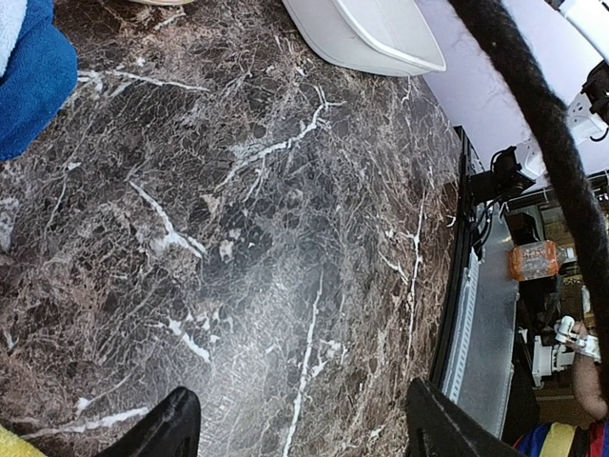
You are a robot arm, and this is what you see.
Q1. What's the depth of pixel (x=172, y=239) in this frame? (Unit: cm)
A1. 20.5

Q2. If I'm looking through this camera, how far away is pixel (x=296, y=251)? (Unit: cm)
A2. 27.5

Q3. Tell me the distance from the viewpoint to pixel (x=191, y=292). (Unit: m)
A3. 0.206

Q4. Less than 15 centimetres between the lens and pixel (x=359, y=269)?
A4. No.

